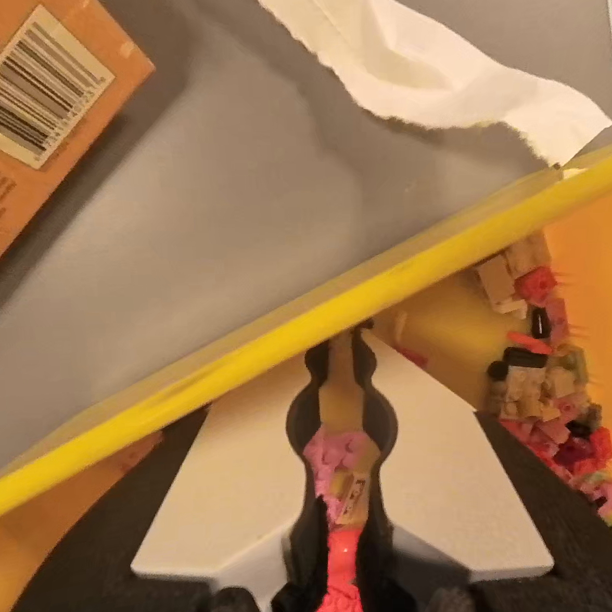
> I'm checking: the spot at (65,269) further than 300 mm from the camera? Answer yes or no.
no
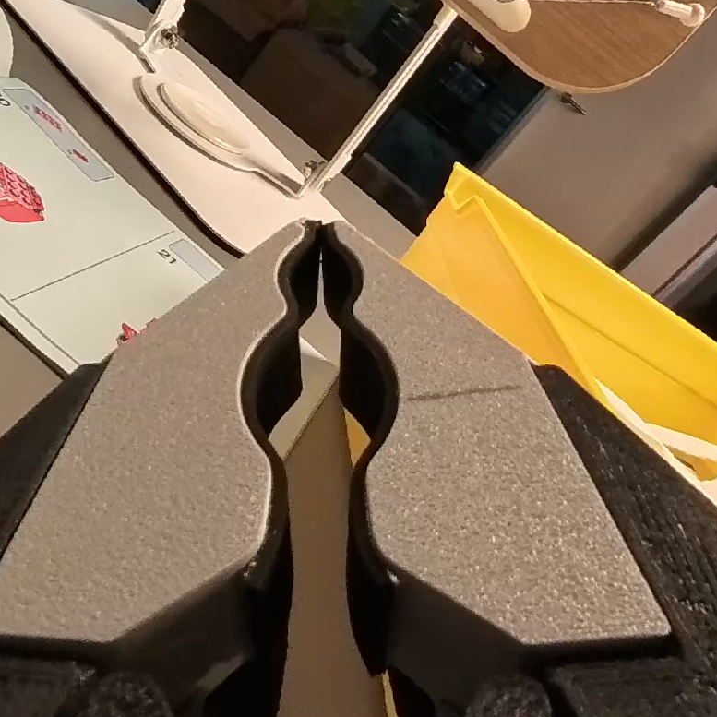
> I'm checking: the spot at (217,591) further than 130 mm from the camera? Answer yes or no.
no
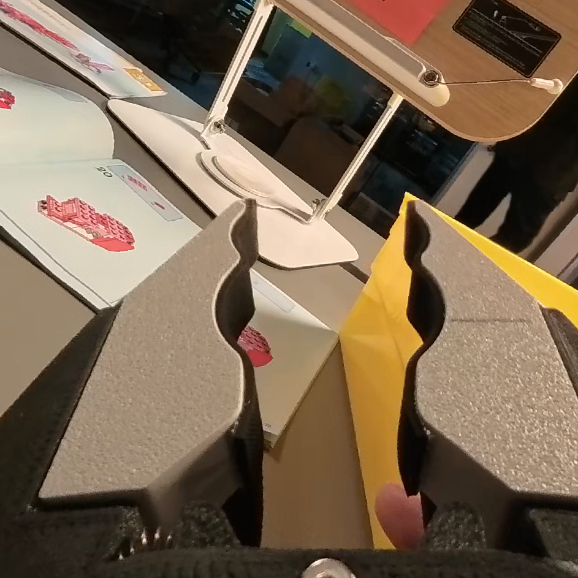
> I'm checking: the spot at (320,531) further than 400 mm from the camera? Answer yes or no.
no
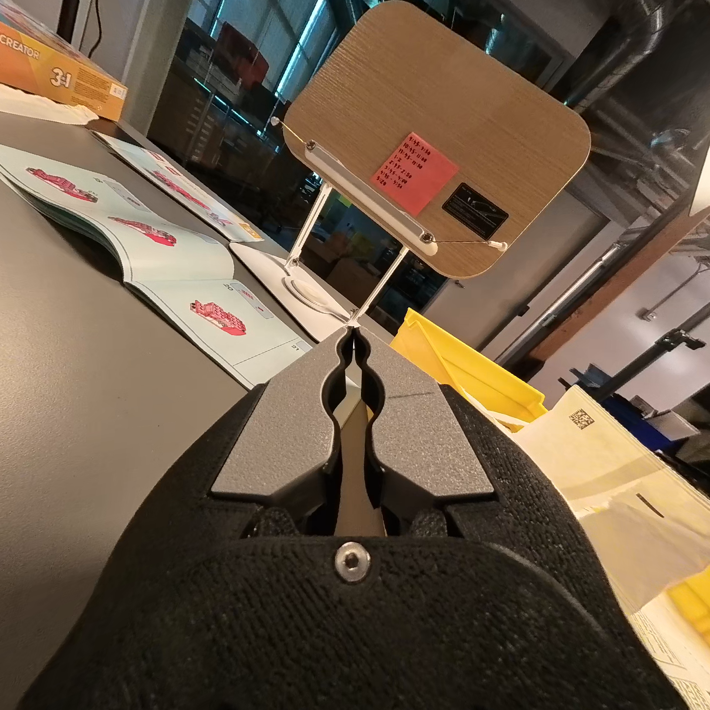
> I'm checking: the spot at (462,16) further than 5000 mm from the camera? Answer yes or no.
no
